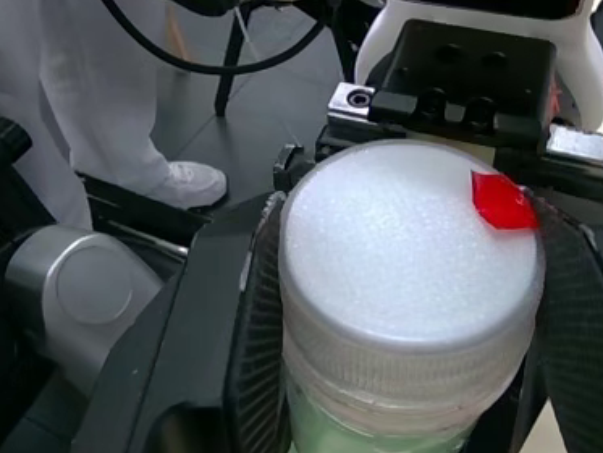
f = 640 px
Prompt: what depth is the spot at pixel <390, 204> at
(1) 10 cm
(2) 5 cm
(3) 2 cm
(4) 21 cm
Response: (1) 10 cm

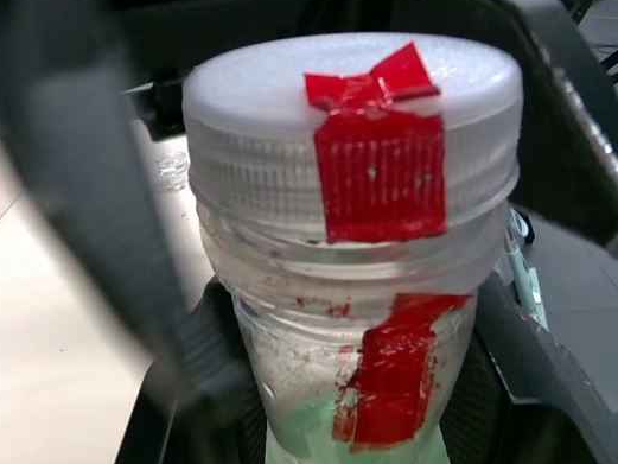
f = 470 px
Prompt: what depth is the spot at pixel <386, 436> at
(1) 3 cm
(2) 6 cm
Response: (2) 6 cm

